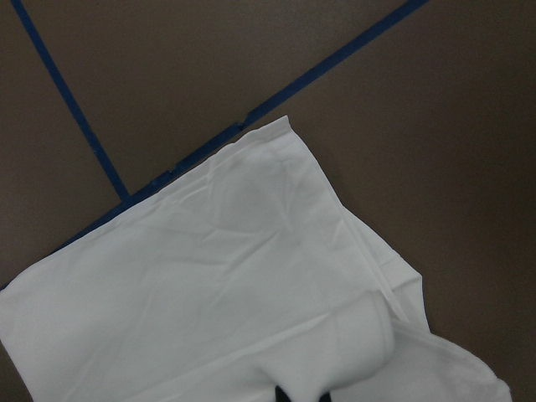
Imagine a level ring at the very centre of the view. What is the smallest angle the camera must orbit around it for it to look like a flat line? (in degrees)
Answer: 78°
